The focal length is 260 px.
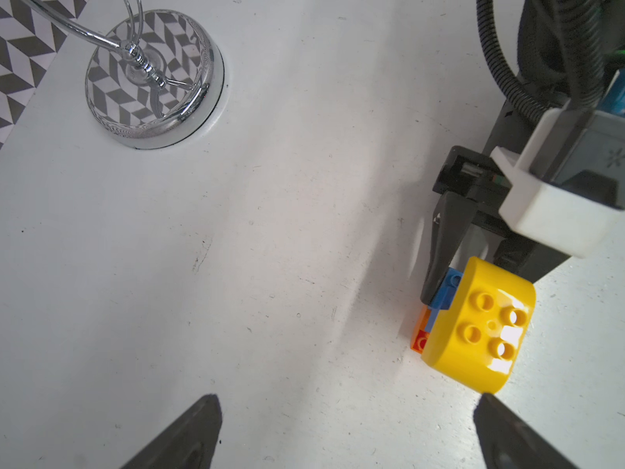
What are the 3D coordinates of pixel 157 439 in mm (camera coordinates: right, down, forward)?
(-42, 52, 71)

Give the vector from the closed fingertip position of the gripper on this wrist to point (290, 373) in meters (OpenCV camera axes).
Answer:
(-0.025, 0.056, 0.128)

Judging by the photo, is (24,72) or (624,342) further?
(24,72)

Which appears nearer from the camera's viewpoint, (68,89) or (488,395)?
(488,395)

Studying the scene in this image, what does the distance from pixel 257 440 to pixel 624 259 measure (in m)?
0.327

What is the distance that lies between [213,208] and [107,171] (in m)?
0.133

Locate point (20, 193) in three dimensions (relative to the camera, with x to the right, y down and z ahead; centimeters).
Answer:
(-32.2, -4.2, 31.8)

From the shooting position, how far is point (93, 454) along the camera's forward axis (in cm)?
23.8

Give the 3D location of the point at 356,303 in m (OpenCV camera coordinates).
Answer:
(0.039, 0.057, 0.222)

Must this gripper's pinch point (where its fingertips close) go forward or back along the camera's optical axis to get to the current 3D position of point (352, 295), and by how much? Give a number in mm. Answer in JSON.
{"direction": "forward", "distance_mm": 132}

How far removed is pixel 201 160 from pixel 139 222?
0.086 meters

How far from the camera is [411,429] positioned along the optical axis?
0.640 ft

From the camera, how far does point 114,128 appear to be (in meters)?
0.289

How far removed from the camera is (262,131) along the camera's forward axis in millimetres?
272

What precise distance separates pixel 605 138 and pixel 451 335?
3.67 inches

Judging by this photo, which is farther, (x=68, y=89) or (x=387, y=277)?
(x=68, y=89)

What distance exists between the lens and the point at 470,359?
12.0 cm

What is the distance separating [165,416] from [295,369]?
12.3 centimetres

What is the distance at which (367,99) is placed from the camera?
0.841 feet

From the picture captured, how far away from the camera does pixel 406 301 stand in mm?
215

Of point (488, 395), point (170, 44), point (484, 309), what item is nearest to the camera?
point (488, 395)

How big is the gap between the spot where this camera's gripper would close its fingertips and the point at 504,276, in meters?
0.102

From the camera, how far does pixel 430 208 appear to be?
0.741ft

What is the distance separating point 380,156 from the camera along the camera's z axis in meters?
0.243

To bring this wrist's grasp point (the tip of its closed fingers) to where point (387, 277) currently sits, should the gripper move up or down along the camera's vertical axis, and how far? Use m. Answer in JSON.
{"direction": "up", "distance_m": 0.021}

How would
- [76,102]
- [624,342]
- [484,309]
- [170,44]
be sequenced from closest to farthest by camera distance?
[484,309]
[624,342]
[170,44]
[76,102]

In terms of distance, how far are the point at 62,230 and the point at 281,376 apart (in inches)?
10.82
